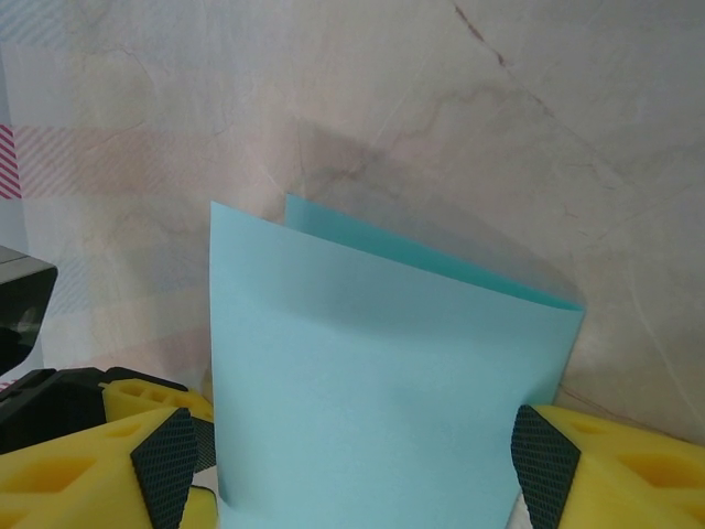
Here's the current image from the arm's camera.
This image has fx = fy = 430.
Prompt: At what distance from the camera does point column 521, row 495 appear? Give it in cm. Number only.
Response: 9.9

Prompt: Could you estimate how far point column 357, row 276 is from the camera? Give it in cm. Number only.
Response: 11.1

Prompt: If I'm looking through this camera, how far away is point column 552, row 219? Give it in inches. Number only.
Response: 3.3

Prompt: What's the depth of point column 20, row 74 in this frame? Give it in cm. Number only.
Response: 37.8

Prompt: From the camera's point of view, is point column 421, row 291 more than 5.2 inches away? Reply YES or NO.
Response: NO

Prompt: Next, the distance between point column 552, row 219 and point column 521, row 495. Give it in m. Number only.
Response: 0.064

